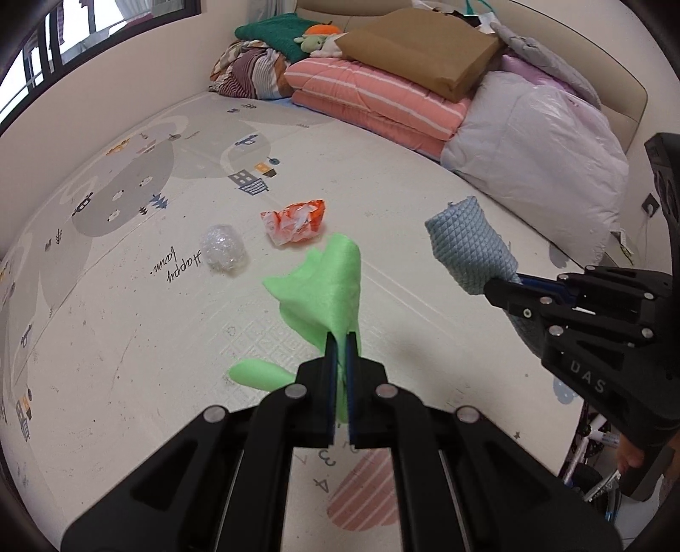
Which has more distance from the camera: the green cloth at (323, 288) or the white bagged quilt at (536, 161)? The white bagged quilt
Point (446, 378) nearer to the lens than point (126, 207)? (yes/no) Yes
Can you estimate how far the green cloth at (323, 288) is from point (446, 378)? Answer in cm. About 28.8 cm
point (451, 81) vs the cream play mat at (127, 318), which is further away Point (451, 81)
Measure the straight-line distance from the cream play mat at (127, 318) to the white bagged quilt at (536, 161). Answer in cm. About 84.0 cm
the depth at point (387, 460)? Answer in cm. About 26.1 cm
